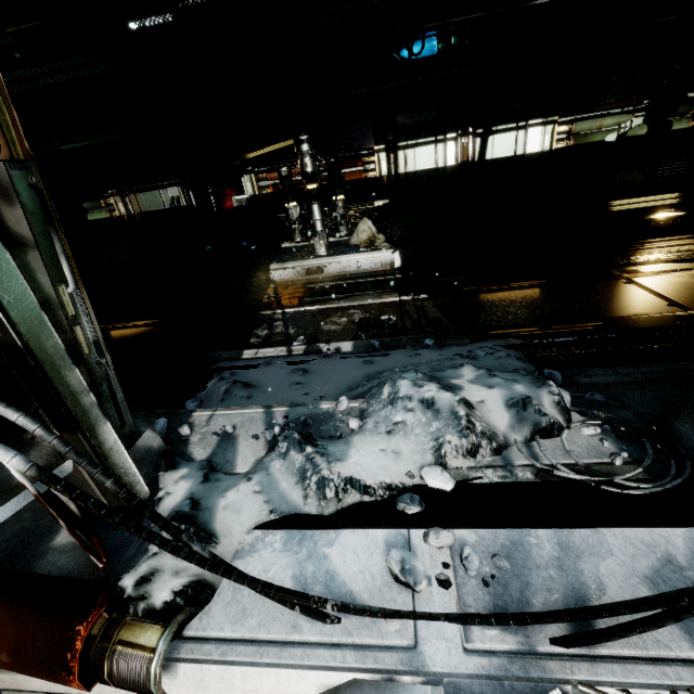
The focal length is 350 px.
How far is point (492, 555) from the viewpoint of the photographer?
1.70 meters

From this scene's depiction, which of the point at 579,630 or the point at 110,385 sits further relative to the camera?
the point at 110,385

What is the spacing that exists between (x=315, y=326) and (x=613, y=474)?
429cm

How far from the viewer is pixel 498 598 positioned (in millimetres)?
1556

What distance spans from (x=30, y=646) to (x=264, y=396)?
8.33ft

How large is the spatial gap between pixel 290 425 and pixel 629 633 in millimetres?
2173

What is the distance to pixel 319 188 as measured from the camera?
7.57 m

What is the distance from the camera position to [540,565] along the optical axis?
1.65 metres

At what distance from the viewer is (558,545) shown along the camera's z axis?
171cm

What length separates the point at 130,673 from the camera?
1410mm

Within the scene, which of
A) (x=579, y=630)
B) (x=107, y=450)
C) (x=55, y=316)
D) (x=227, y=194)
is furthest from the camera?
(x=227, y=194)

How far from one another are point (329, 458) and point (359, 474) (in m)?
0.23

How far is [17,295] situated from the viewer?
163cm

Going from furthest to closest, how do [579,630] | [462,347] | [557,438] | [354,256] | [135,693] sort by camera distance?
[354,256]
[462,347]
[557,438]
[135,693]
[579,630]

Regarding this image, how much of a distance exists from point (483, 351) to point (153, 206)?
962 centimetres

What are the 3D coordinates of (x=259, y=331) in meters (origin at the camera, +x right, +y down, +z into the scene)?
(-1.46, -0.26, 5.79)

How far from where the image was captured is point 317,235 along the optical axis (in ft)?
26.1

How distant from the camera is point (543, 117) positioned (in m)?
7.75

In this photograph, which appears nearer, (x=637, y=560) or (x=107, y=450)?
(x=637, y=560)

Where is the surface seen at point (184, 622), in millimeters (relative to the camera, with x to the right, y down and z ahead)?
(-762, 1297, 1631)

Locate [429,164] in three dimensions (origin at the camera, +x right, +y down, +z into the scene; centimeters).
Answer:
(201, -443, 841)

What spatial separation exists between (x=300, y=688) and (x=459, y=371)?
2.43 metres
